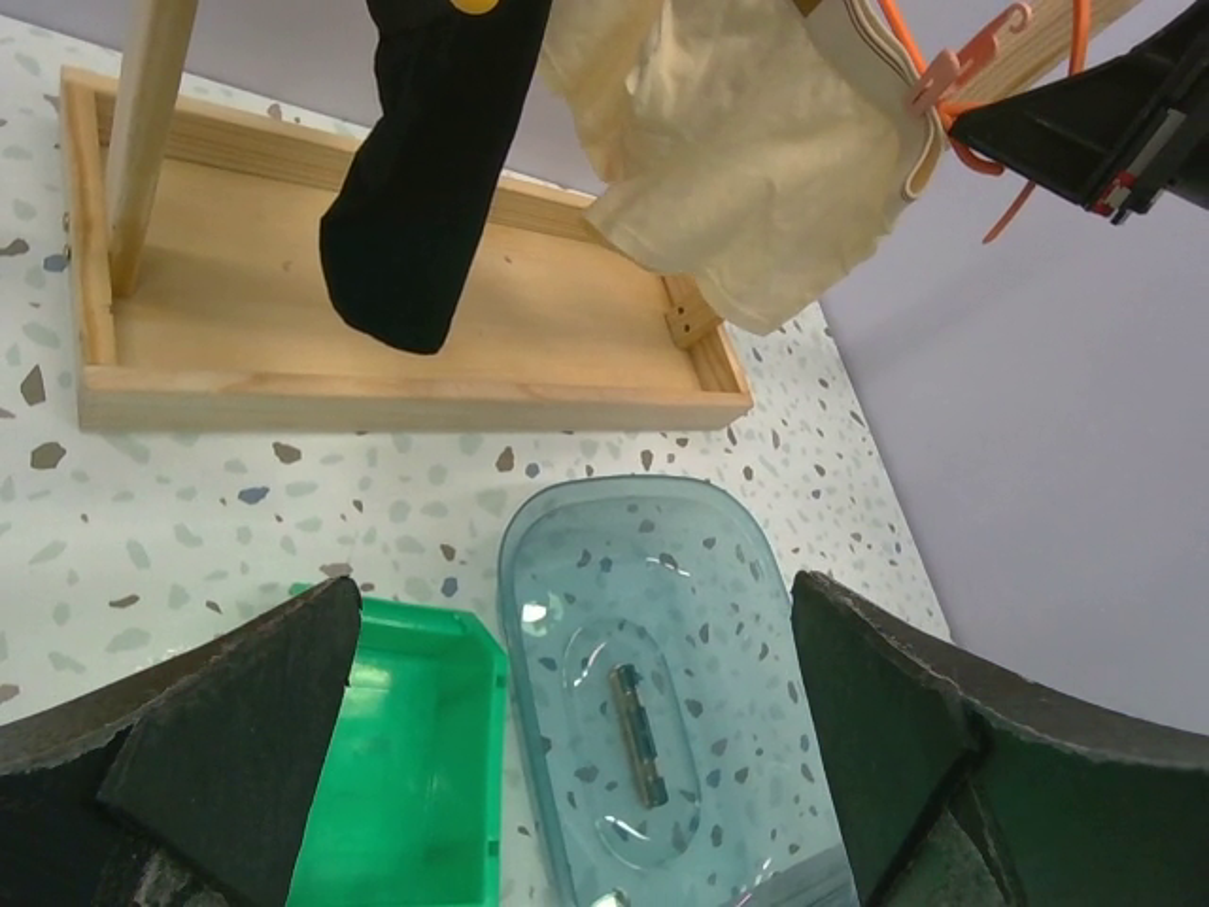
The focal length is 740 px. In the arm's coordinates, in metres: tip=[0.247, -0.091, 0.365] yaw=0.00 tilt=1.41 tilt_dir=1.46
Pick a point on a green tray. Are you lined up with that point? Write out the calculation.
Green tray: pixel (405, 811)
Where the gripper would land if lowered straight down: (226, 777)
Offset right in the image ≈ 0.104 m
Offset up in the image ≈ -0.012 m
Image right, in the arm's axes = (cos(yaw), sin(yaw)) = (cos(0.00), sin(0.00)) = (1.000, 0.000)
Image up, in the arm's axes = (-sin(yaw), cos(yaw)) = (0.000, 1.000)
Move = offset right × image right + offset up × image up = 0.104 × (1.000, 0.000) + (-0.012) × (0.000, 1.000) = (0.104, -0.012) m
Goal = tip + move = (0.247, -0.091) + (0.104, -0.012) = (0.351, -0.103) m
Length of the move = √(0.104² + (-0.012)²) = 0.105 m
Lined up (within 0.02 m)? 0.105 ≥ 0.02, so no
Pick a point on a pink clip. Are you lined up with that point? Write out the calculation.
Pink clip: pixel (951, 70)
Where the gripper would land if lowered straight down: (226, 777)
Offset right in the image ≈ 0.188 m
Offset up in the image ≈ 0.297 m
Image right, in the arm's axes = (cos(yaw), sin(yaw)) = (cos(0.00), sin(0.00)) = (1.000, 0.000)
Image up, in the arm's axes = (-sin(yaw), cos(yaw)) = (0.000, 1.000)
Move = offset right × image right + offset up × image up = 0.188 × (1.000, 0.000) + 0.297 × (0.000, 1.000) = (0.188, 0.297) m
Goal = tip + move = (0.247, -0.091) + (0.188, 0.297) = (0.435, 0.206) m
Length of the move = √(0.188² + 0.297²) = 0.352 m
Lined up (within 0.02 m)? 0.352 ≥ 0.02, so no
